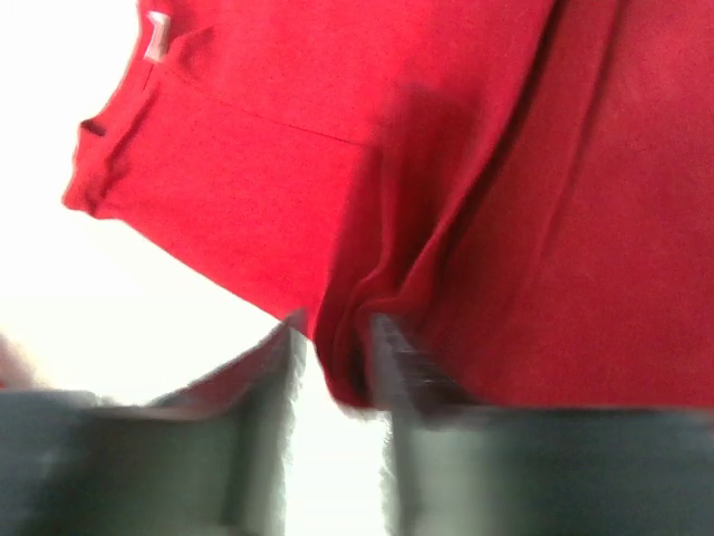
Relative to the gripper, the red cloth @ column 529, row 201 is on the right.
Only counting the approach direction, the red cloth @ column 529, row 201 is forward of the fingertip plane by 6 centimetres.
